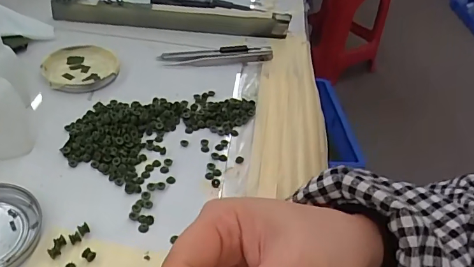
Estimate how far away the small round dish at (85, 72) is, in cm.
43.9
